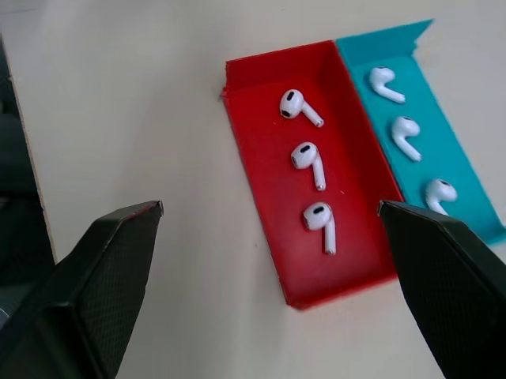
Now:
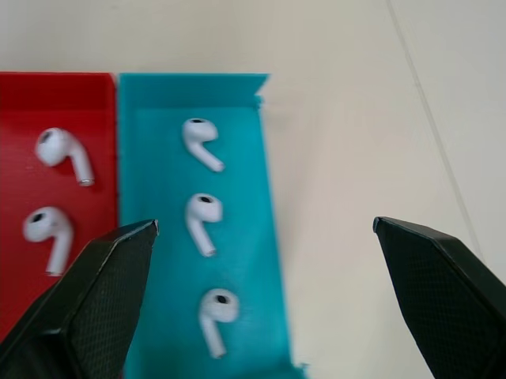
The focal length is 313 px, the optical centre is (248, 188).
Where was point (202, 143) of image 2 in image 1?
[385, 84]
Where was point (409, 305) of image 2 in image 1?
on the gripper
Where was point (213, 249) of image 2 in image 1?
[419, 154]
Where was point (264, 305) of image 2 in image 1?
[468, 191]
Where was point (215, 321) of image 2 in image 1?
[440, 202]
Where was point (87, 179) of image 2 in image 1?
[320, 121]
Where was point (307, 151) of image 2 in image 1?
[455, 79]
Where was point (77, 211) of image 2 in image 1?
[316, 146]
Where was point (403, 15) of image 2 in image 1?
out of view
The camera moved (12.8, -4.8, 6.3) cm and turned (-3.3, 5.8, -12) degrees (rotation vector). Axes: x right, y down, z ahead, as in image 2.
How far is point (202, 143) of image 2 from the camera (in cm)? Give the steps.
In image 1: (385, 84)
Lens distortion: small
Without the rotation = (385, 84) rotated by (3.3, -5.8, 12) degrees = (371, 96)
Parallax in x = 371 - 202 = 169 px
Pixels from centre = 371 - 248 = 123 px
Depth = (focal length * move right - pixels from centre * move ahead) / parallax = (313 * 12.8 - 123 * 6.3) / 169 = (4006.4 - 774.9) / 169 = 3231.5 / 169 = 19.1 cm
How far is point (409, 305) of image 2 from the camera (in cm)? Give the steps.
In image 1: it moves with the camera, so can't triangulate
Depth ≈ 8.3 cm
